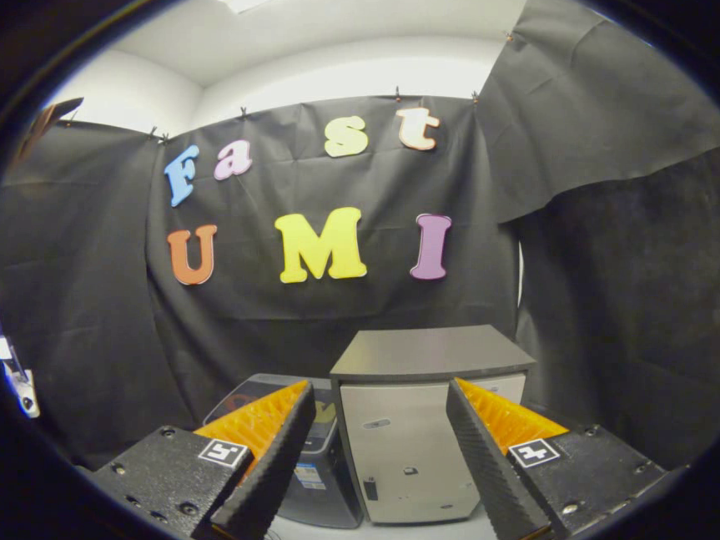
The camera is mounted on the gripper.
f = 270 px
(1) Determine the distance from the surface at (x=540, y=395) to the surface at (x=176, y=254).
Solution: It's about 1805 millimeters.
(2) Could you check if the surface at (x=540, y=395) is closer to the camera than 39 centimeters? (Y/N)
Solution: N
